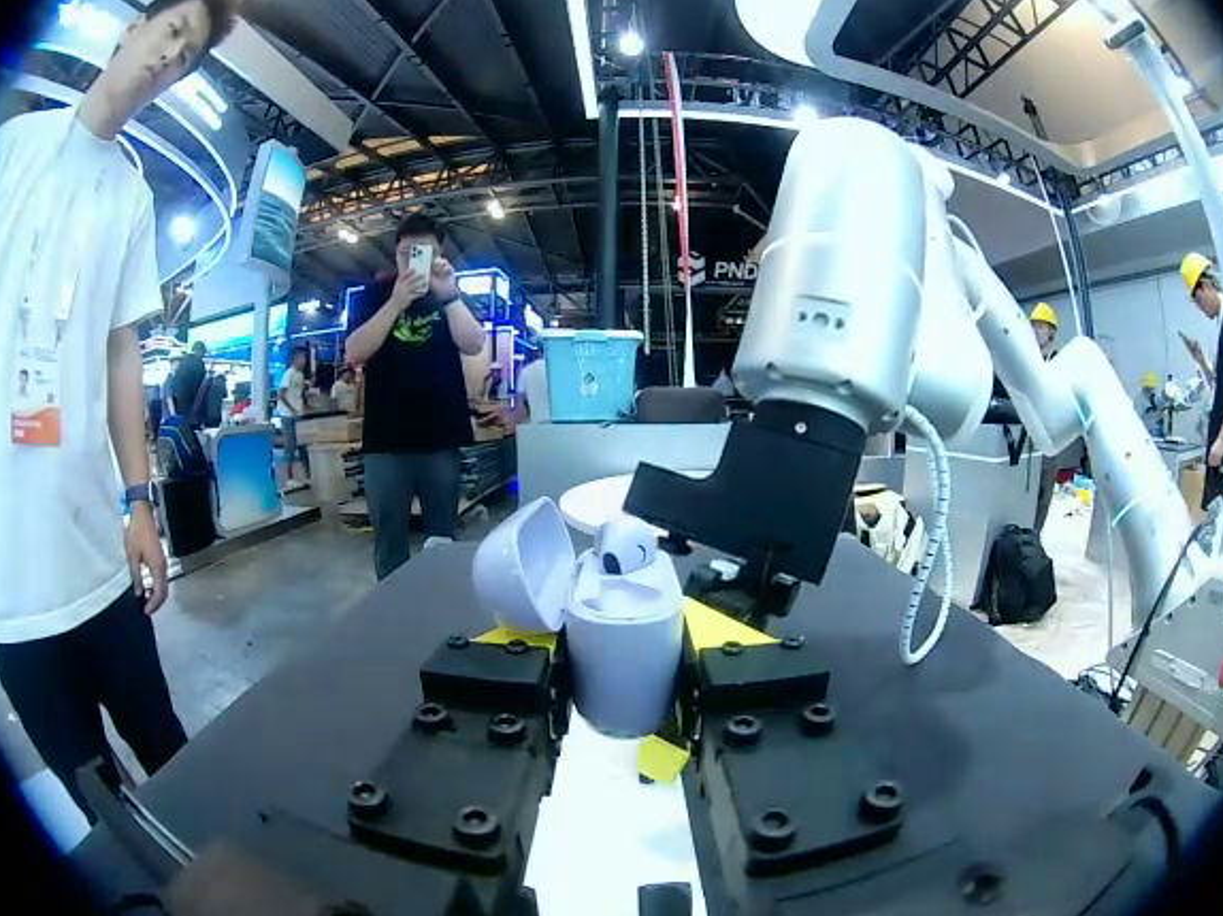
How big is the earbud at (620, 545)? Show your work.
True size ≈ 1.4 cm
Edge pixels: (597, 553), (654, 534)
Size in the image = √((654 - 597)² + (553 - 534)²) = 60 px
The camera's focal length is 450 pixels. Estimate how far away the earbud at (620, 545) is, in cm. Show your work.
Depth = focal length · true size / size in the image = 450 · 1.4 / 60 = 10.5 cm
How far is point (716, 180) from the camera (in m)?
4.561
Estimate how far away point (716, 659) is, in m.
0.080
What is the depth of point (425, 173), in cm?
495.9
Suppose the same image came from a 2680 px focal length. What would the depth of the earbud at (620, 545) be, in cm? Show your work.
Depth = focal length · true size / size in the image = 2680 · 1.4 / 60 = 62.5 cm
